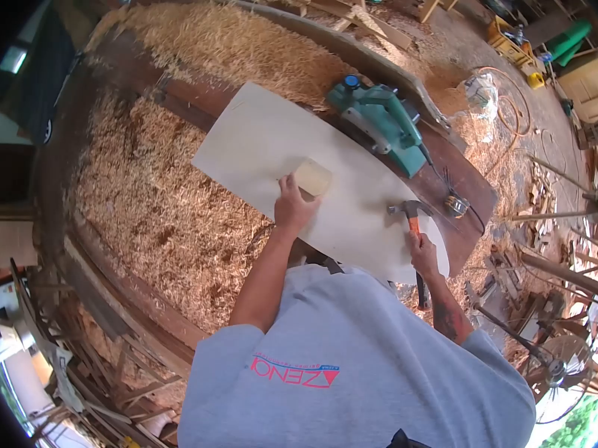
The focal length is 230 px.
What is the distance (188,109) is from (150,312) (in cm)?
146.0

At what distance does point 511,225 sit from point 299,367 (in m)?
1.869

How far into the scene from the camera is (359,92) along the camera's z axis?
0.517 meters

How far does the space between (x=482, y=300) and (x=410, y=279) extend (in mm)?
1319

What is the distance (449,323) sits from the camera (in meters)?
0.391

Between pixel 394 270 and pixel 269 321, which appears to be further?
pixel 394 270

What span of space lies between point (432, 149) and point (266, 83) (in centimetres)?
54.1

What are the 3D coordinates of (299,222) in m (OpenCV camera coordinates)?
(0.000, -0.003, 0.530)

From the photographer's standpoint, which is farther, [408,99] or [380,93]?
[408,99]

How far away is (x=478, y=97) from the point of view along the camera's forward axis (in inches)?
39.39

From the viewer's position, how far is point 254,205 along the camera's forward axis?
0.630 meters

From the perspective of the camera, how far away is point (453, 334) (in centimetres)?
36.7

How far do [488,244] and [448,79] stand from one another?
1.241 m

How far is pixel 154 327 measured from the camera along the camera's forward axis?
53.85 inches

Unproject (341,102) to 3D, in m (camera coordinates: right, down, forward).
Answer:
(0.110, -0.326, 0.550)

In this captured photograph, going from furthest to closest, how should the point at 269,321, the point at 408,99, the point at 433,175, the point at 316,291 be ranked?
the point at 433,175
the point at 408,99
the point at 316,291
the point at 269,321

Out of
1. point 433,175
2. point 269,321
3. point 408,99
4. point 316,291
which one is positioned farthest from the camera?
point 433,175

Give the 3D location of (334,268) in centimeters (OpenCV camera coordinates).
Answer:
(8.2, 10.4, 52.8)

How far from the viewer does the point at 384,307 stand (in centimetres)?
31.4

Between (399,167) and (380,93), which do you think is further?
(399,167)

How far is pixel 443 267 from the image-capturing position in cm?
59.5

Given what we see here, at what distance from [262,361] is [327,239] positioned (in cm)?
41.8

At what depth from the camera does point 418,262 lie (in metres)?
0.516
